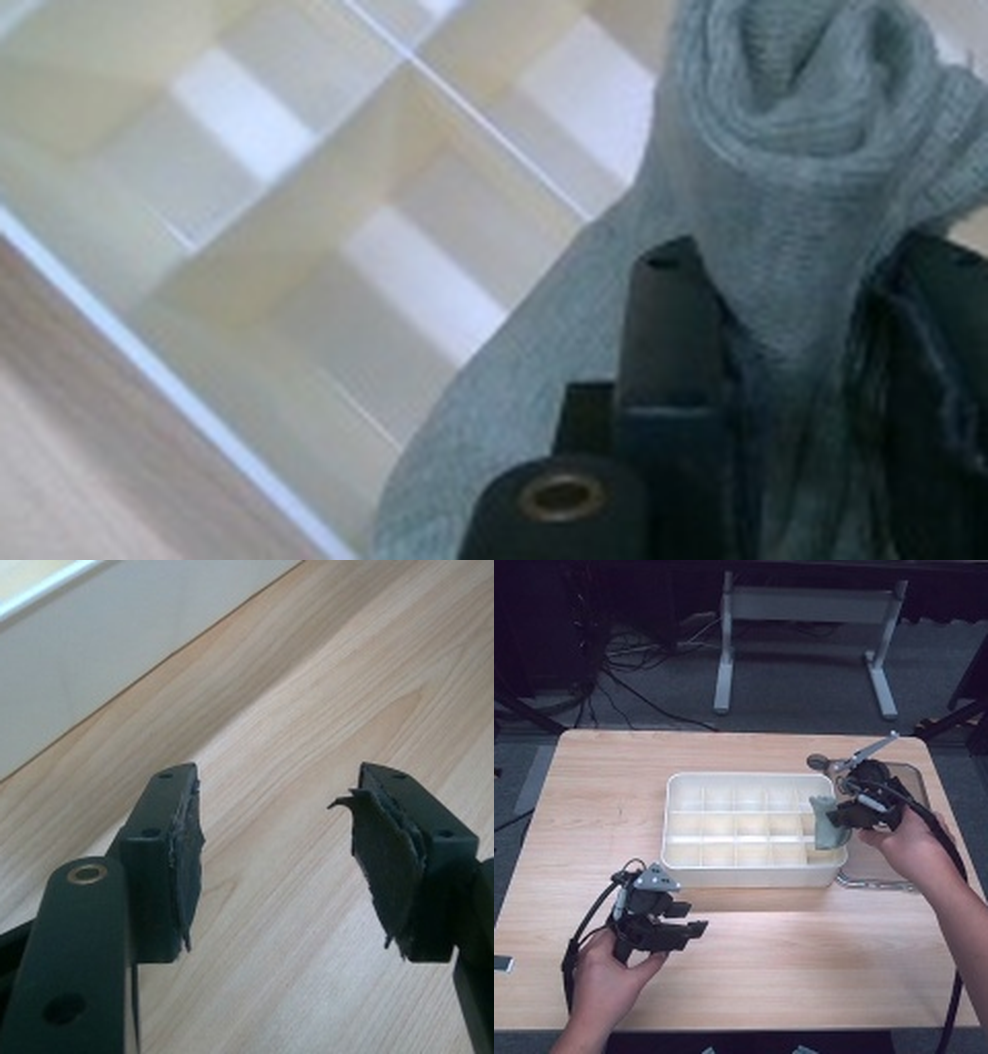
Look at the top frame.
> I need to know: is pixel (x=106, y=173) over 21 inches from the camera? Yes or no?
no
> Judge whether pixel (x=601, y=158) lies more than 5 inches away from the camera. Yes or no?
yes
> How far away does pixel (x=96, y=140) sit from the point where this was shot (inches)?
10.2
